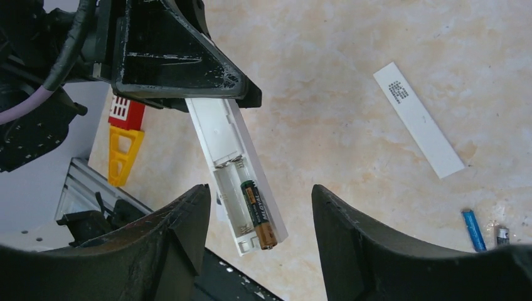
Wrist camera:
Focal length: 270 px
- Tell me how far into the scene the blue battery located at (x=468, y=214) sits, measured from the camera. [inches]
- 11.4 inches
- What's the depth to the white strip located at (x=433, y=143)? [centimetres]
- 31.4 centimetres
